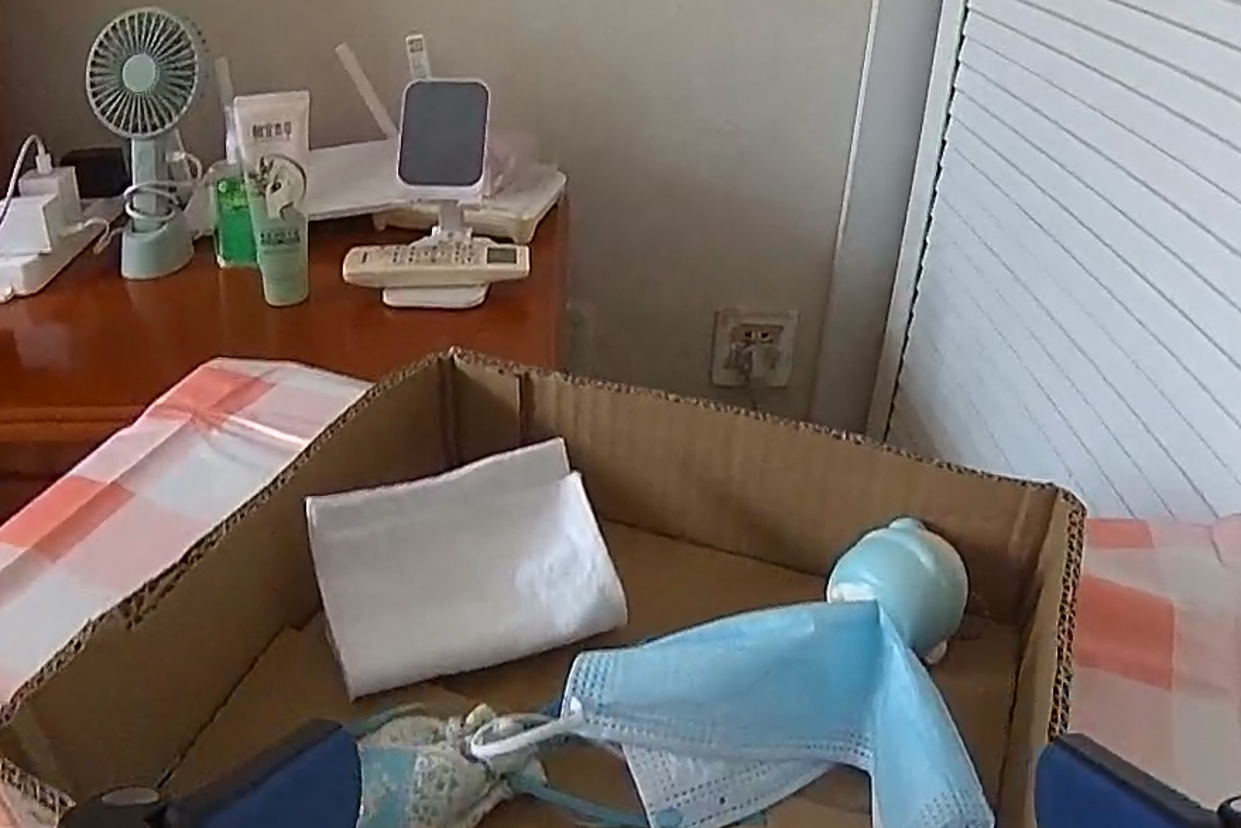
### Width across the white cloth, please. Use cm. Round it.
7

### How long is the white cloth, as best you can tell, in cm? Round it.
10

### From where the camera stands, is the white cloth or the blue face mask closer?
blue face mask

